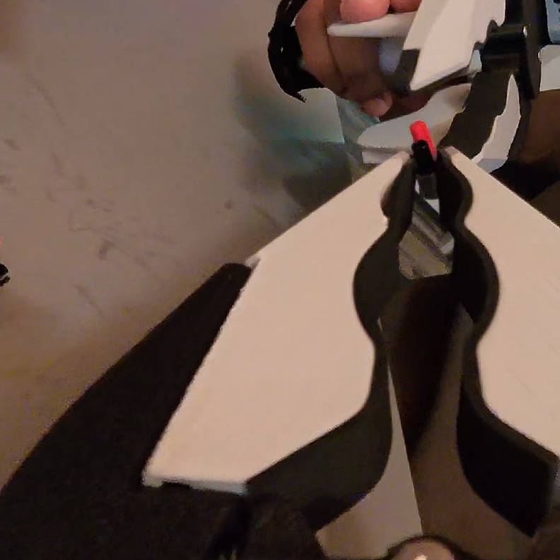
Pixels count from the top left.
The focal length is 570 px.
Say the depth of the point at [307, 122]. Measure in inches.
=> 14.9 in.
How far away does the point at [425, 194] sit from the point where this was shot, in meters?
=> 0.119 m.
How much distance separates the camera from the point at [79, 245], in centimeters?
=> 17.6 cm.
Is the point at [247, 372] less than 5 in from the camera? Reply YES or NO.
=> YES.
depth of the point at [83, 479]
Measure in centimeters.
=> 7.5 cm.
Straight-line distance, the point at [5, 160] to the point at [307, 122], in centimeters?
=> 23.6 cm.
